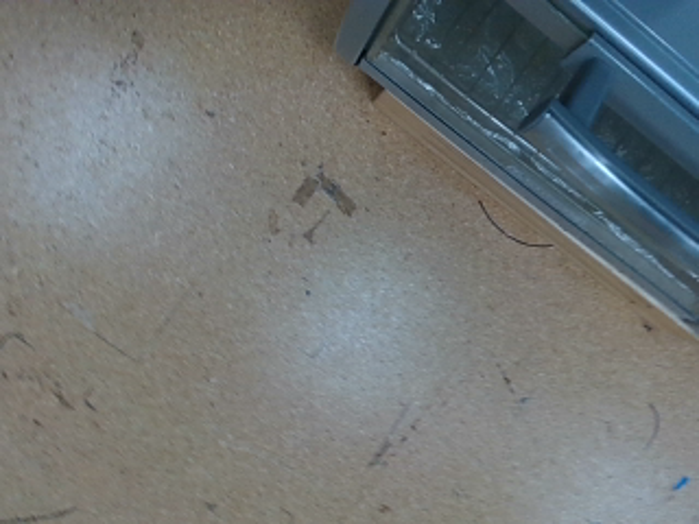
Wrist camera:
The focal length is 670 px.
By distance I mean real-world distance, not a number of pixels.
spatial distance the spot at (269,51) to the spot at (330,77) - 0.049 metres.
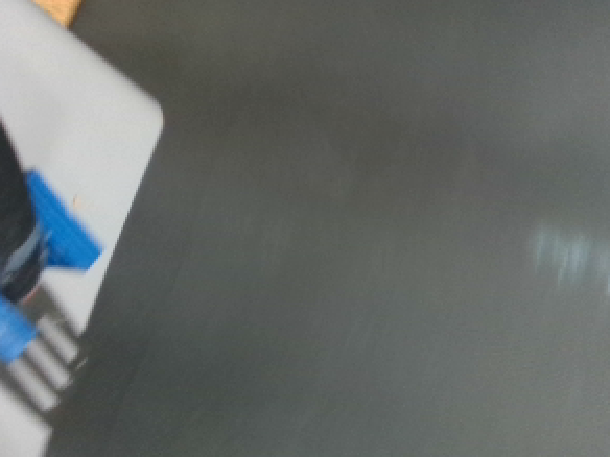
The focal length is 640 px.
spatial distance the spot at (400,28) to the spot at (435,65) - 0.042 metres.
